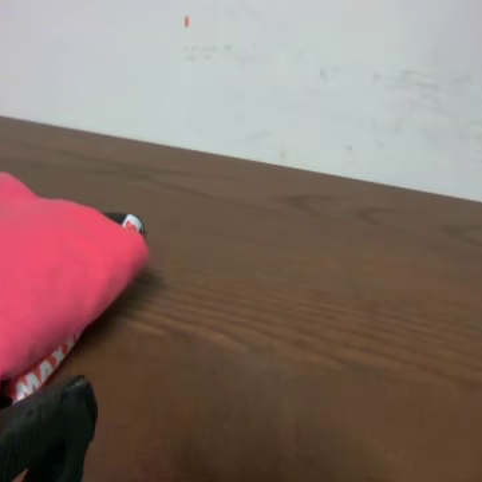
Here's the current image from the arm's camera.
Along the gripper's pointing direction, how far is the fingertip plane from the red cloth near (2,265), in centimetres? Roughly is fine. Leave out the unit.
15
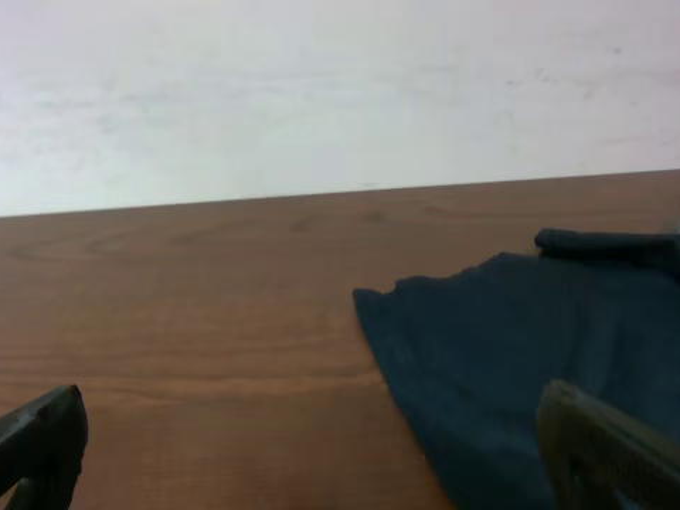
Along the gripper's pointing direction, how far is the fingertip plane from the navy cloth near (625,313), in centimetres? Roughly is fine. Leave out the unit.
21
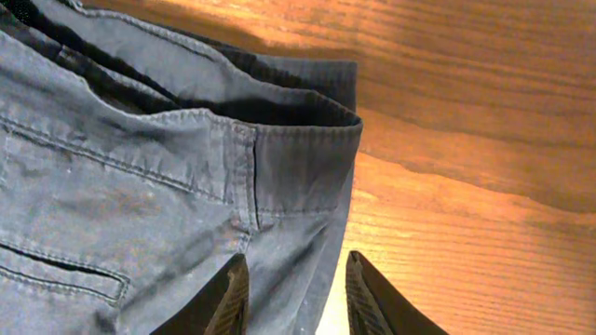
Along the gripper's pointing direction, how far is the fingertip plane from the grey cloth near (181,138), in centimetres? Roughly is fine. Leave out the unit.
9
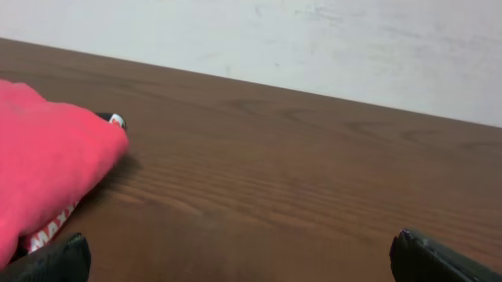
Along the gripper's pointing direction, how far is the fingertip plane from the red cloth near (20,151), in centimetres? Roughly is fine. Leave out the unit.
15
